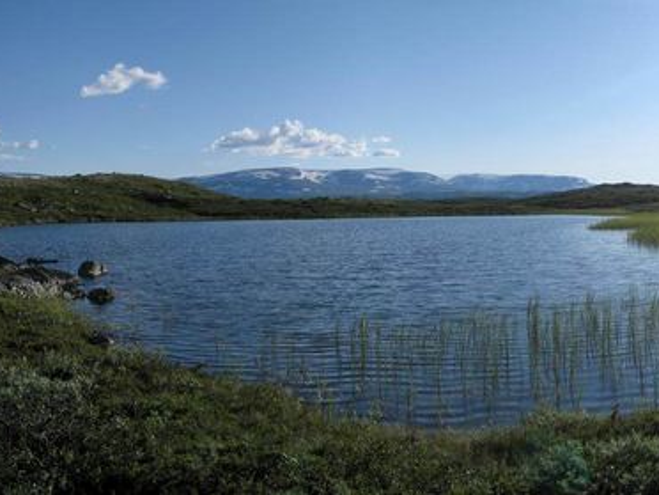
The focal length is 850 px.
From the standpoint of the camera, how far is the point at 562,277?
4730cm

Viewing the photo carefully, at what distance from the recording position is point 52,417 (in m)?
14.9

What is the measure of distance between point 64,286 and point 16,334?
21.9 metres

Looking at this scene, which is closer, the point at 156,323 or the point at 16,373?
the point at 16,373

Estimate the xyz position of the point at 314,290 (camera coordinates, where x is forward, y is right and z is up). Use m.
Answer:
(44.97, -0.76, -2.24)

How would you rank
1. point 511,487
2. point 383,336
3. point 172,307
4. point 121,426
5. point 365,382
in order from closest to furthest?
1. point 511,487
2. point 121,426
3. point 365,382
4. point 383,336
5. point 172,307

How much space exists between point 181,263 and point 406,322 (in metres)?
32.3

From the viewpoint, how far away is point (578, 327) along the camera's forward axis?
29.9m

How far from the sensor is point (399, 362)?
25446 mm

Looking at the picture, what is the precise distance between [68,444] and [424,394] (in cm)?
1034

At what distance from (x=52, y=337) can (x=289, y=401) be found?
8.15 m

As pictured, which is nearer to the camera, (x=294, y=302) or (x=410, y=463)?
(x=410, y=463)

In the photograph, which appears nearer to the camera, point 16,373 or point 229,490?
point 229,490

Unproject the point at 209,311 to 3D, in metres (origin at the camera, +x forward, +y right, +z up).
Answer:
(37.73, -5.20, -2.79)

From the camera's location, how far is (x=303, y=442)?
14588 millimetres

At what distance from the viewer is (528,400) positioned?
69.0ft

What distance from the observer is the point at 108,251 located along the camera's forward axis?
253ft

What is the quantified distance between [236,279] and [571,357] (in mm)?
29572

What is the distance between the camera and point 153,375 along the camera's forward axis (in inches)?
780

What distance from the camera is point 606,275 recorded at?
156 ft

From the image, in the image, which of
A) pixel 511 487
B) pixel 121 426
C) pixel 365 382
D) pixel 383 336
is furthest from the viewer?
pixel 383 336

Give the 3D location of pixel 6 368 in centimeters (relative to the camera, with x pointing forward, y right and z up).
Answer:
(1900, -699, -262)

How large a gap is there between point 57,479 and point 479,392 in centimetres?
1190
